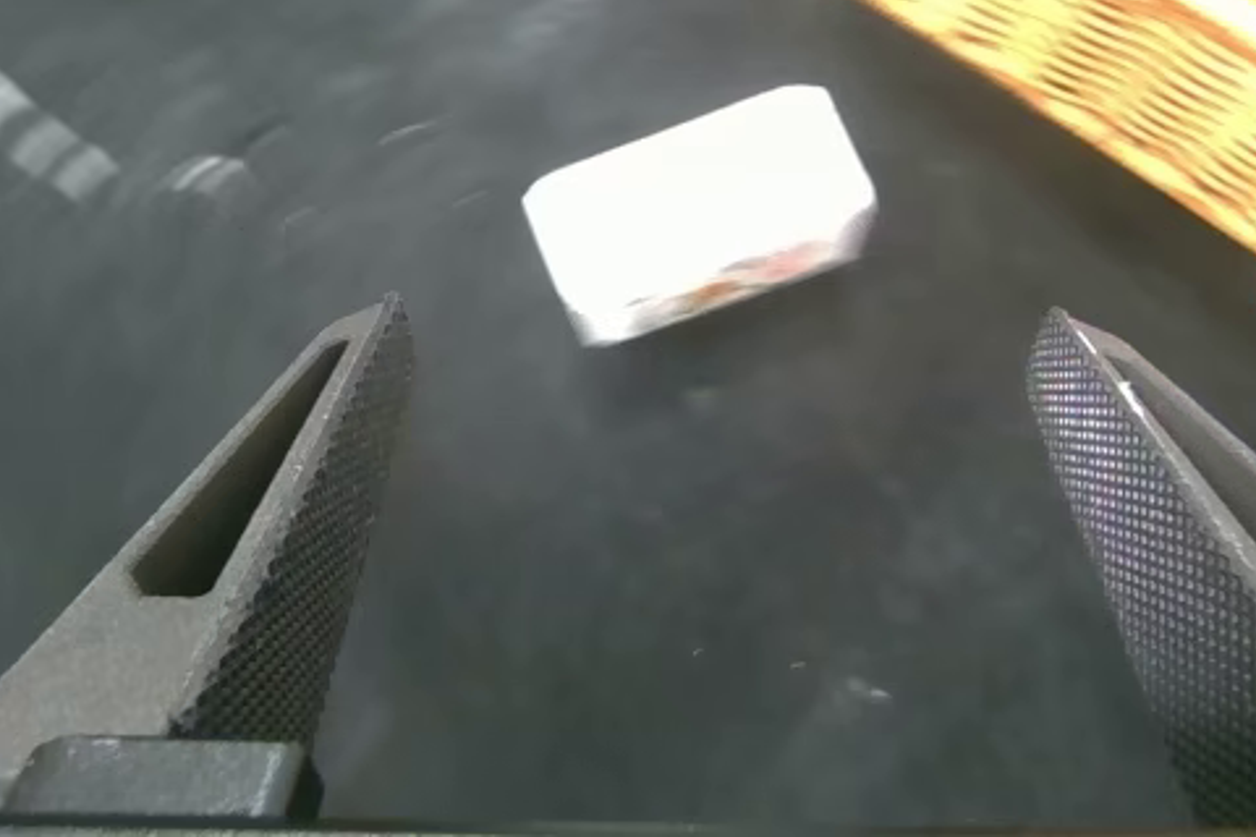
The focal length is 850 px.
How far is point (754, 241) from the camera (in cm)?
22.8
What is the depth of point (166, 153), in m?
0.283
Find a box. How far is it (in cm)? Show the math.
Location: (702, 207)
Edges: (671, 129), (737, 302)
Apparent size = √((737 - 671)² + (302 - 129)²) = 185 px
Real size ≈ 5.3 cm
Depth = focal length · real size / apparent size = 850 · 5.3 / 185 = 24.4 cm
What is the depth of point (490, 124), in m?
0.282
